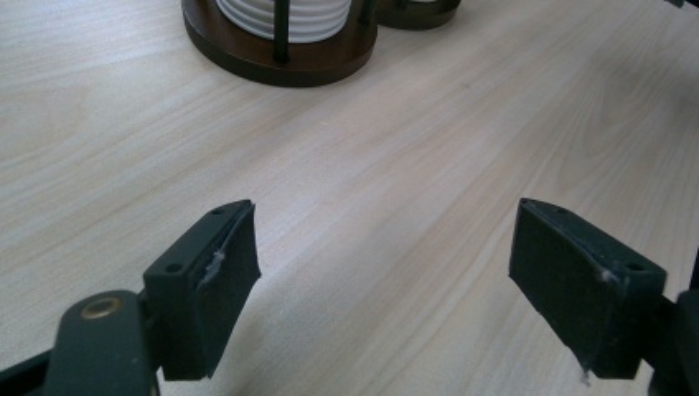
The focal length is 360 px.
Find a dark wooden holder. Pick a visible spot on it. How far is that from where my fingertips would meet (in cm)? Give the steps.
Where the fingertips would meet: pixel (380, 222), depth ≈ 11.4 cm
Dark wooden holder: pixel (317, 63), depth ≈ 18.1 cm
Forward = object depth − fingertip depth = 18.1 − 11.4 = 6.7 cm
Right of the fingertips ≈ -2.6 cm
Down from the fingertips ≈ -7.6 cm
Distance = √(forward² + right² + down²) = √(6.7² + (-2.6)² + (-7.6)²) = 10.5 cm
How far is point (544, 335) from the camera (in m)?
0.140
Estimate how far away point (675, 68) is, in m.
0.313
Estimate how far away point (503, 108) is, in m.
0.217
